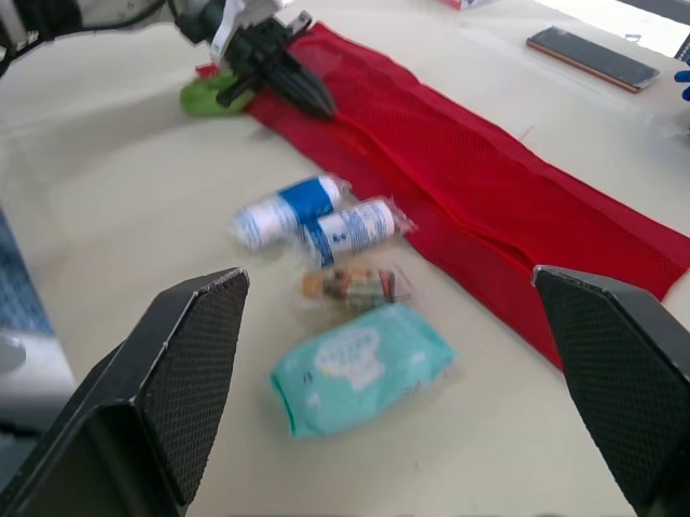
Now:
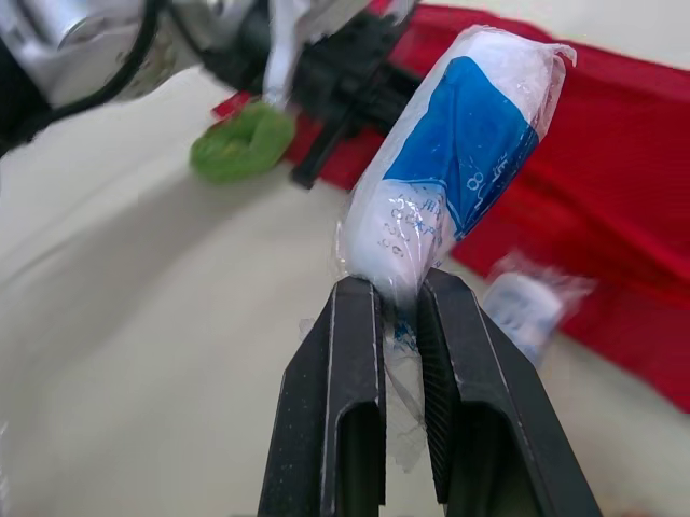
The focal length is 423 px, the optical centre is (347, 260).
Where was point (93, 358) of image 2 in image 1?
[101, 192]
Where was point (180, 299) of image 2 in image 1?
[167, 172]
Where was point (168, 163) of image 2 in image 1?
[164, 97]
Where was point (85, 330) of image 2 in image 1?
[95, 177]
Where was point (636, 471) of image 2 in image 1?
[396, 266]
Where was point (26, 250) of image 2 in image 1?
[45, 126]
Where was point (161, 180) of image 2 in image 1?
[158, 106]
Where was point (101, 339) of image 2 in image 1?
[108, 184]
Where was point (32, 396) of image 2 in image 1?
[54, 205]
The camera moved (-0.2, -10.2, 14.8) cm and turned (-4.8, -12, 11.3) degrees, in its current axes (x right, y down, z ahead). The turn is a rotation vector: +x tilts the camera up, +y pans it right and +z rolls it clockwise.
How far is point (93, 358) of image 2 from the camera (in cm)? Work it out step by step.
In image 1: (101, 192)
Lens distortion: small
Without the rotation = (101, 192) rotated by (4.8, 12, -11.3) degrees = (195, 201)
Parallax in y = 201 - 358 = -157 px
Pixels from centre = 201 - 260 = -59 px
Depth = (focal length × move down - pixels from centre × move ahead) / parallax = (423 × (-10.2) - (-59) × 14.8) / (-157) = (-4314.6 - (-873.2)) / (-157) = -3441.4 / (-157) = 21.9 cm
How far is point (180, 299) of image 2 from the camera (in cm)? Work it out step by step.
In image 1: (167, 172)
Lens distortion: small
Without the rotation = (167, 172) rotated by (4.8, 12, -11.3) degrees = (246, 169)
Parallax in y = 169 - 299 = -130 px
Pixels from centre = 169 - 260 = -91 px
Depth = (focal length × move down - pixels from centre × move ahead) / parallax = (423 × (-10.2) - (-91) × 14.8) / (-130) = (-4314.6 - (-1346.8)) / (-130) = -2967.8 / (-130) = 22.8 cm
